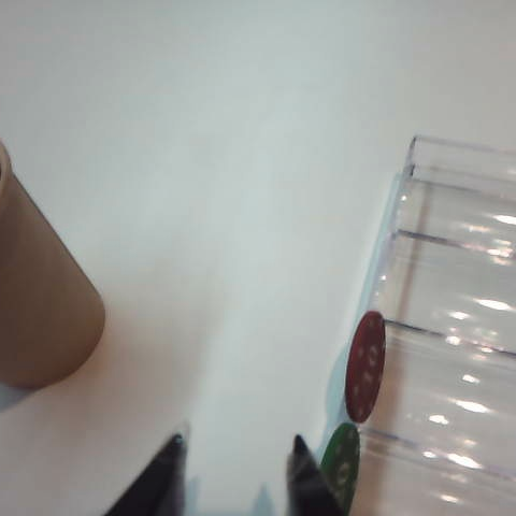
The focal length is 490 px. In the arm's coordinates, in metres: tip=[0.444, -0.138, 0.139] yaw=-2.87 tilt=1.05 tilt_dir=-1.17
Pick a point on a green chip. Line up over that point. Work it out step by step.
Green chip: pixel (340, 462)
Where the gripper would land: (312, 498)
Offset right in the image ≈ 0.014 m
Offset up in the image ≈ 0.008 m
Image right, in the arm's axes = (cos(yaw), sin(yaw)) = (cos(-2.87), sin(-2.87)) = (-0.963, -0.268)
Image up, in the arm's axes = (-sin(yaw), cos(yaw)) = (0.268, -0.963)
Move = offset right · image right + offset up · image up = 0.014 · (-0.963, -0.268) + 0.008 · (0.268, -0.963) = (-0.011, -0.011) m
Target = tip + move = (0.444, -0.138) + (-0.011, -0.011) = (0.433, -0.149) m
Distance to move = √((-0.011)² + (-0.011)²) = 0.016 m
Already lined up (within 0.02 m)? 0.016 < 0.02, so yes
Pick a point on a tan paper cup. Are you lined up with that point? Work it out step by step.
Tan paper cup: pixel (6, 290)
Where the gripper would land: (312, 498)
Offset right in the image ≈ -0.075 m
Offset up in the image ≈ 0.047 m
Image right, in the arm's axes = (cos(yaw), sin(yaw)) = (cos(-2.87), sin(-2.87)) = (-0.963, -0.268)
Image up, in the arm's axes = (-sin(yaw), cos(yaw)) = (0.268, -0.963)
Move = offset right · image right + offset up · image up = -0.075 · (-0.963, -0.268) + 0.047 · (0.268, -0.963) = (0.085, -0.025) m
Target = tip + move = (0.444, -0.138) + (0.085, -0.025) = (0.529, -0.163) m
Distance to move = √(0.085² + (-0.025)²) = 0.089 m
Lined up (within 0.02 m)? 0.089 ≥ 0.02, so no
